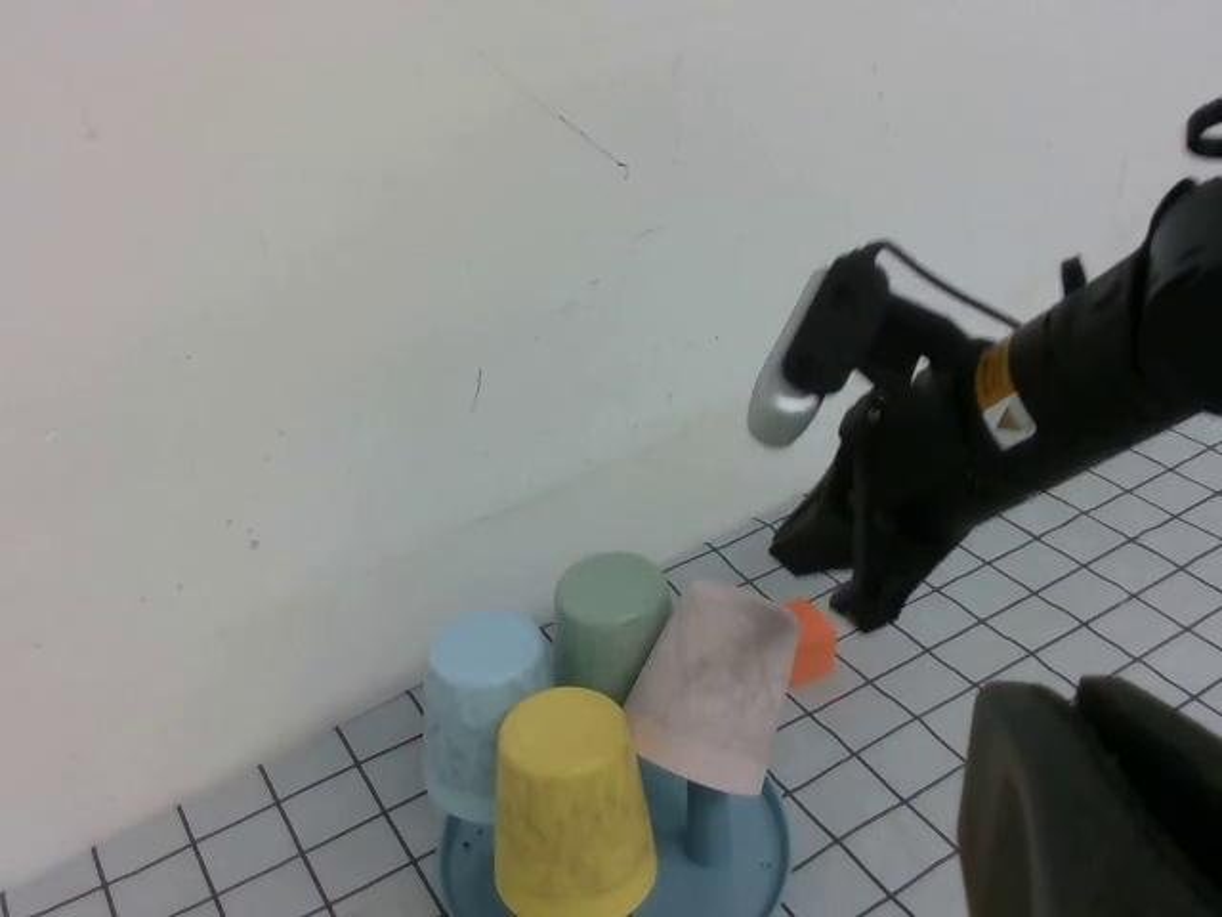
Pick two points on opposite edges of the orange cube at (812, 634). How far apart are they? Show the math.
Actual span ≈ 5.1 cm
Edges: (811, 601), (815, 678)
Span in pixels = √((815 − 811)² + (678 − 601)²) = 77 px
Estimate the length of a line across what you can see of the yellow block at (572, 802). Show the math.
Actual span ≈ 6.8 cm
Edges: (497, 802), (646, 802)
Span in pixels = 646 − 497 = 149 px
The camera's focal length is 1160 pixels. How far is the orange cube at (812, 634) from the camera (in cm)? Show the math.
Distance = focal length × actual span ÷ span in pixels = 1160 × 5.1 ÷ 77 = 76.8 cm
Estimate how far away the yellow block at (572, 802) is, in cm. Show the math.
Distance = focal length × actual span ÷ span in pixels = 1160 × 6.8 ÷ 149 = 52.9 cm
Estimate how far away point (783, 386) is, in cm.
49.3
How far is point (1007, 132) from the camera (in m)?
0.873
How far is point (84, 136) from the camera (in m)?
0.511
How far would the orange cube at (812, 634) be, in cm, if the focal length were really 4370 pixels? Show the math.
Distance = focal length × actual span ÷ span in pixels = 4370 × 5.1 ÷ 77 = 289.4 cm
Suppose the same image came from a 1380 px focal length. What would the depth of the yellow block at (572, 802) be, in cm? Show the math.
Distance = focal length × actual span ÷ span in pixels = 1380 × 6.8 ÷ 149 = 63.0 cm
